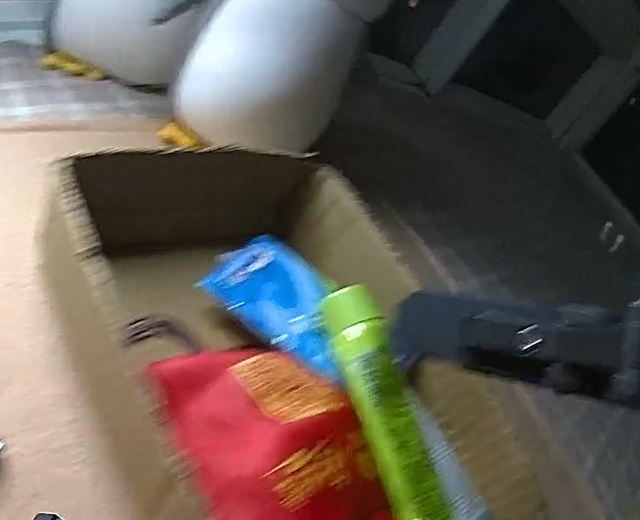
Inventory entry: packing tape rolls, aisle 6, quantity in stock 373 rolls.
Give me the range from the camera to the box near [181, 200]. Give it in centimeters. A rough figure will do. Leave out the unit.

30

Is the spot at pixel [3, 394] nearer than 10 cm to the camera or not? (yes/no)

no

the spot at pixel [306, 56] vs the green tube near [381, 413], which is further away

spot at pixel [306, 56]

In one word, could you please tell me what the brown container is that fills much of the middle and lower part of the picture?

Box

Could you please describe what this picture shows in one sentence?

A slightly blurry view of an open cardboard box holding a red packet with yellow lettering, a blue packet and a green tube-shaped container, with a black gripper part at the right and white, rounded figures with yellow feet behind the box.

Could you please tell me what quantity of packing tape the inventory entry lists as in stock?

373 rolls

